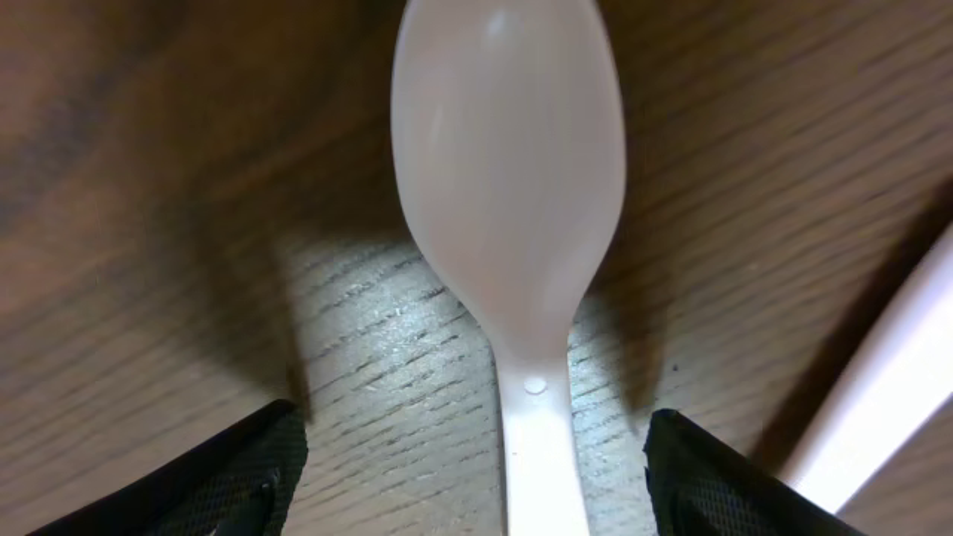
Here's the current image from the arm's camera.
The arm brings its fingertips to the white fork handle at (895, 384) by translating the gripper 8.2 cm to the right, 1.2 cm up and 0.4 cm forward.
